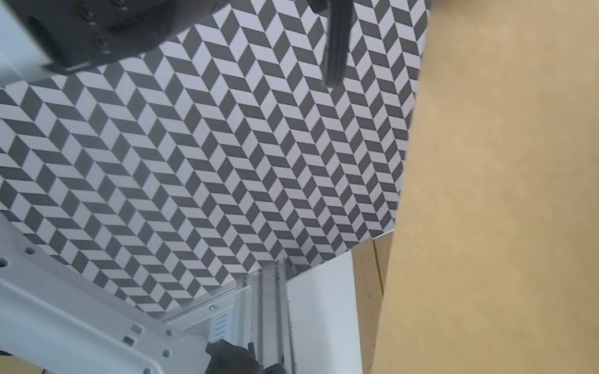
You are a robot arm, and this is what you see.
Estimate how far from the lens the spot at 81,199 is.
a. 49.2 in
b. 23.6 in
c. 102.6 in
b.
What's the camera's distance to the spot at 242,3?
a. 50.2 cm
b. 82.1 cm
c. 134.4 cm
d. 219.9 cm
a.
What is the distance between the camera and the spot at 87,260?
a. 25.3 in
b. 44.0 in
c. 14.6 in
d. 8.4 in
a.
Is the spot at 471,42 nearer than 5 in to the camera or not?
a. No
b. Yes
b.
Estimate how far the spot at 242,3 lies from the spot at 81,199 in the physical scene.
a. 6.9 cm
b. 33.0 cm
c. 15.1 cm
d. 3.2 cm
b.
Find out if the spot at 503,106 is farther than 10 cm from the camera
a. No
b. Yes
a.
